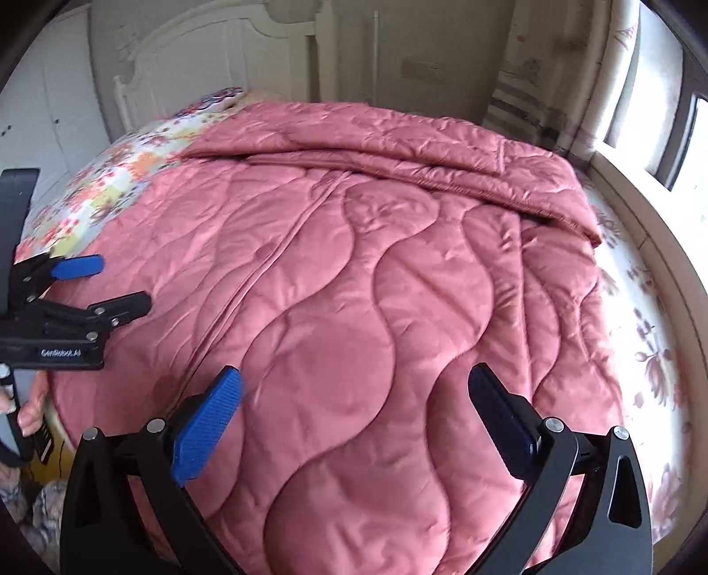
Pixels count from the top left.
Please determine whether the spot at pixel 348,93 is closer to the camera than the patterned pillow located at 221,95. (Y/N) N
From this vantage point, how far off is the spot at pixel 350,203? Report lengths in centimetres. Looks like 21.2 centimetres.
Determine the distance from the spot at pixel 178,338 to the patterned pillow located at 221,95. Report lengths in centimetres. approx 112.1 centimetres
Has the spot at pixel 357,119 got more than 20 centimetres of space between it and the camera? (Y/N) Y
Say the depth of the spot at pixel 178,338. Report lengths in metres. It's about 0.137 metres away.
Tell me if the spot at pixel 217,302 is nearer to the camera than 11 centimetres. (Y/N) N
